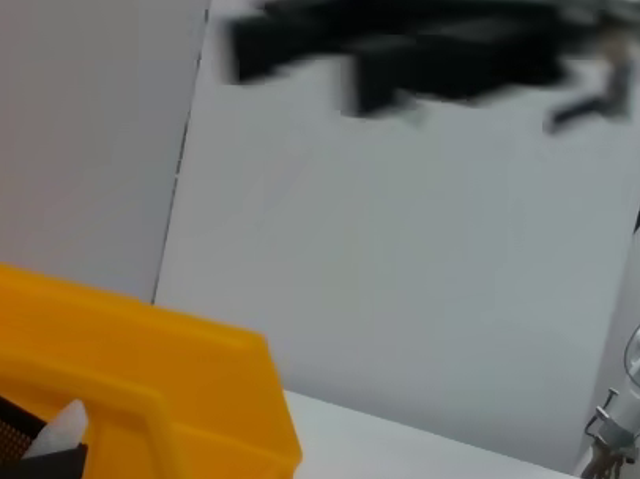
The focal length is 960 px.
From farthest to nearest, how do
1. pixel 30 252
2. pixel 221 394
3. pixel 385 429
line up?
pixel 385 429 → pixel 30 252 → pixel 221 394

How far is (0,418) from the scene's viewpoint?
0.380 metres

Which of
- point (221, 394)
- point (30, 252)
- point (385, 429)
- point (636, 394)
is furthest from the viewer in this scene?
point (636, 394)

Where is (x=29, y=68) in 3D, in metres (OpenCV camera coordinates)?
(-0.187, -0.110, 0.624)

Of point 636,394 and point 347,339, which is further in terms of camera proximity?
point 636,394

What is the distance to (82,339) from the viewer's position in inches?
21.07

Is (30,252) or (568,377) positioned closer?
(30,252)

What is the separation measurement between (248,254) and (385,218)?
131mm

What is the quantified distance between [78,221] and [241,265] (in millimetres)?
187

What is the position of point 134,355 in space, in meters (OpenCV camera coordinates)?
(-0.102, 0.064, 0.529)

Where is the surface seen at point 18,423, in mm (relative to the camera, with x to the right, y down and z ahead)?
(-116, 71, 373)

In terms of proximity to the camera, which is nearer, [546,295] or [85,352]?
[85,352]

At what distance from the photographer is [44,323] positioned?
540 millimetres

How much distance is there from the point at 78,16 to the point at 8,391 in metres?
0.339

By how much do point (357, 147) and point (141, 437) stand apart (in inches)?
19.22

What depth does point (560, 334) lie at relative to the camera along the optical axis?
820 millimetres

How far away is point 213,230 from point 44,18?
295 millimetres

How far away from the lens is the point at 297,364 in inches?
34.40

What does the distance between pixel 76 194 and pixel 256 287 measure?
0.702ft

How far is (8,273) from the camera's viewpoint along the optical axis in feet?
1.794

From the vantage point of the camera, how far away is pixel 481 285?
2.726 feet

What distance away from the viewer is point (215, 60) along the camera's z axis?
857 mm

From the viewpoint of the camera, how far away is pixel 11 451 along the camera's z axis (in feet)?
1.228
